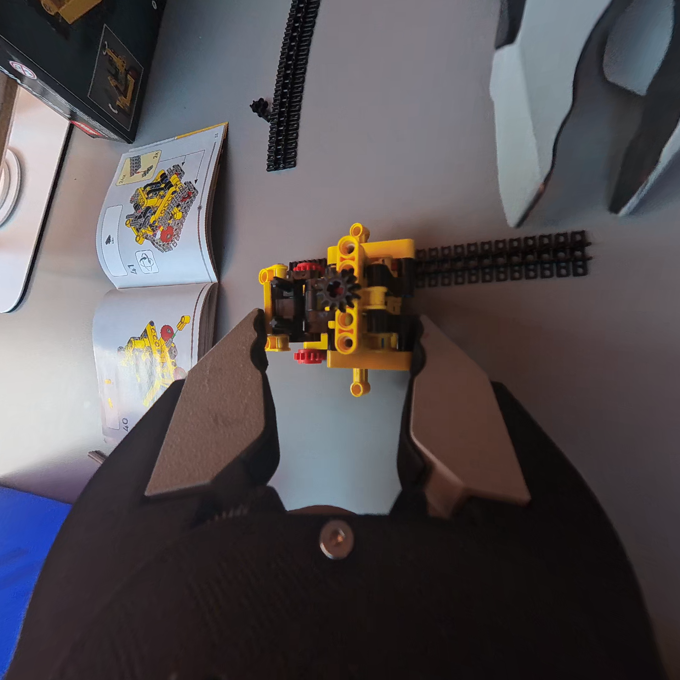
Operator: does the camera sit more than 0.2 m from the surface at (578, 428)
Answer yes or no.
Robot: no
